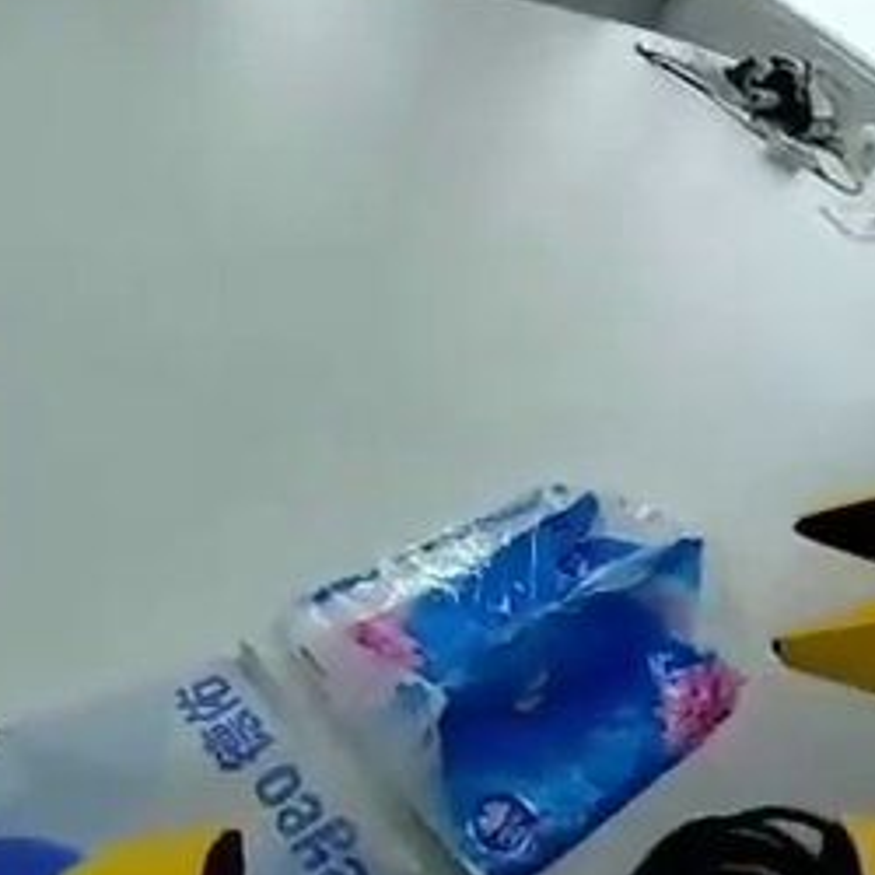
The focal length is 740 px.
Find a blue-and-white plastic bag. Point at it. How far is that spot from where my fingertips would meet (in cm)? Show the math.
Where the fingertips would meet: at (519, 794), depth ≈ 12.4 cm
Blue-and-white plastic bag: at (523, 666), depth ≈ 21.0 cm
Ahead = object depth - fingertip depth = 21.0 - 12.4 = 8.6 cm
Right of the fingertips ≈ 0.0 cm
Down from the fingertips ≈ -0.5 cm
Total distance = sqrt(ahead^2 + right^2 + down^2) = sqrt(8.6^2 + 0.0^2 + (-0.5)^2) = 8.6 cm
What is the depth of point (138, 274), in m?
0.273
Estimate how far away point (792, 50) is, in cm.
169.4
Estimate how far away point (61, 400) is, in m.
0.224
